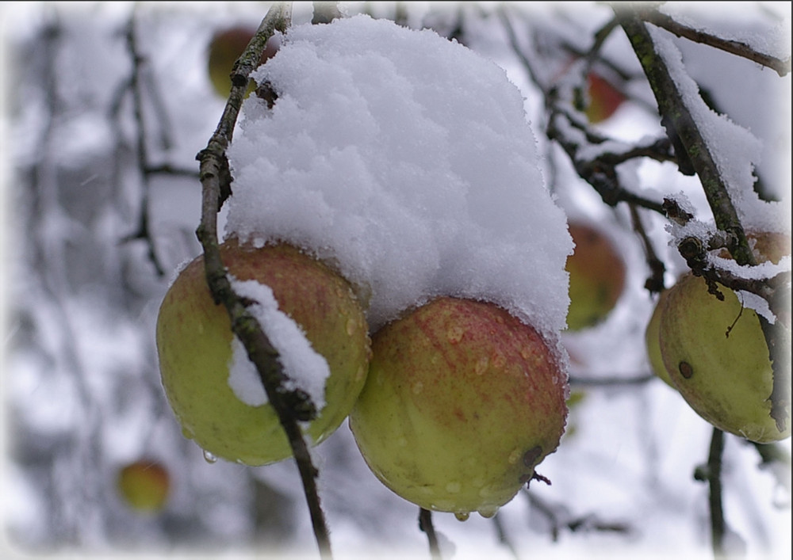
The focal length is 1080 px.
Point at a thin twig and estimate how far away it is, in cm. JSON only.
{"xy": [649, 254], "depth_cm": 50.5}
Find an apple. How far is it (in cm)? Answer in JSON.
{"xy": [212, 350], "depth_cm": 33.3}
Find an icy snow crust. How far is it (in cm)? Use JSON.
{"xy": [402, 172], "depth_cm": 37.7}
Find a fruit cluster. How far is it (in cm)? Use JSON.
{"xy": [410, 394], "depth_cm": 35.1}
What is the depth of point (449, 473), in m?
0.348
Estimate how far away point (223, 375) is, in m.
0.333
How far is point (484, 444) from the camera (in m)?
0.345
